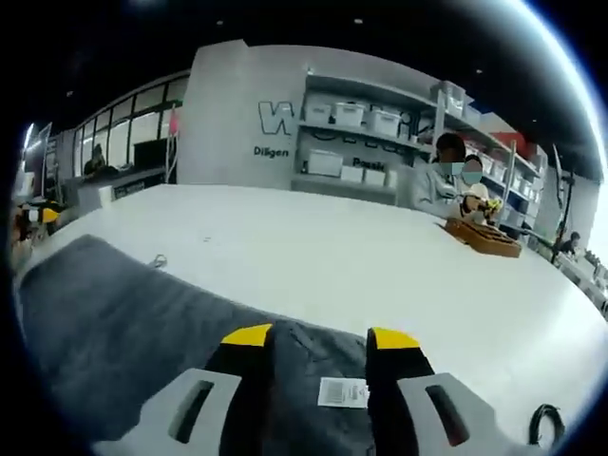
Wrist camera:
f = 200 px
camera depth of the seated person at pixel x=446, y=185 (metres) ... 1.06
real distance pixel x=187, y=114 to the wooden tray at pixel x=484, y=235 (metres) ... 3.24
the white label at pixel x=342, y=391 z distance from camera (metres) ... 0.14
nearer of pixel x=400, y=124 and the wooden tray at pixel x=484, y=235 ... wooden tray at pixel x=484, y=235
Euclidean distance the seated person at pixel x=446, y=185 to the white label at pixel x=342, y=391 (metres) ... 1.32
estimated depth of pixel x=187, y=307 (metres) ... 0.20
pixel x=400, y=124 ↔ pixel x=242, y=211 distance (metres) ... 2.56
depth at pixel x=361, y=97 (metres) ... 2.05
